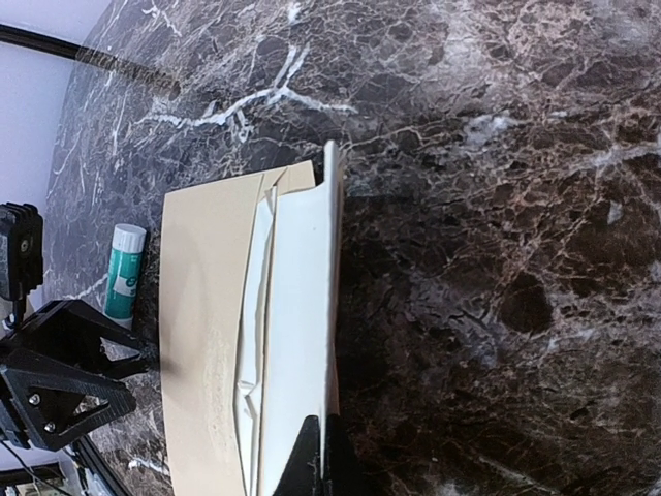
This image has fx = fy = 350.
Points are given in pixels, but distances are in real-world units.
dist the point at (42, 297) to the point at (626, 176) - 830 mm
farther from camera (the point at (42, 297) vs the point at (626, 176)) - the point at (42, 297)
the point at (391, 421) camera depth - 112 mm
